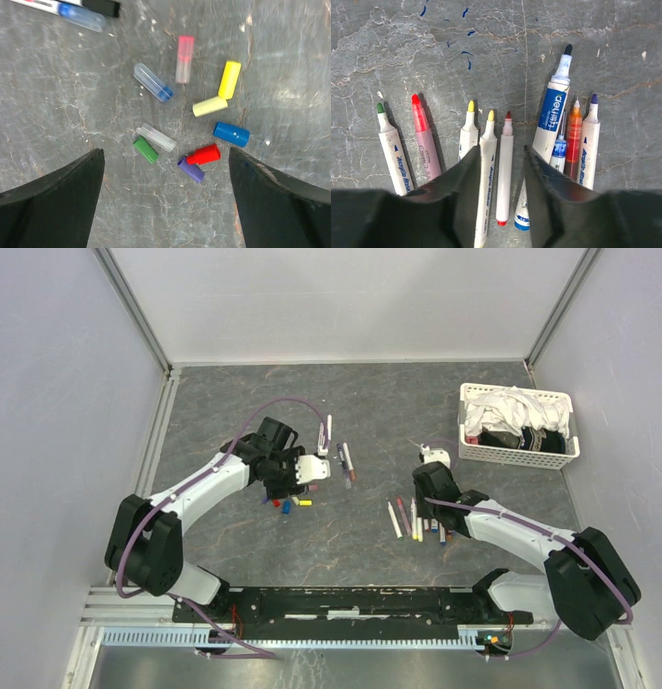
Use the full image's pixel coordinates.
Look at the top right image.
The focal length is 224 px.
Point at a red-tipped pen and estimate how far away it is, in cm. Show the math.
Position in the image: (505, 160)
Edge pixels: (501, 226), (508, 111)
Size in pixels = √((508 − 501)² + (226 − 111)²) = 115 px
Actual size ≈ 9.0 cm
Distance from the camera = focal length × actual size ÷ size in pixels = 224 × 9.0 ÷ 115 = 17.5 cm
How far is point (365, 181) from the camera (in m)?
0.173
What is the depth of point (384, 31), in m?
0.150
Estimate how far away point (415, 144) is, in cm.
16.7
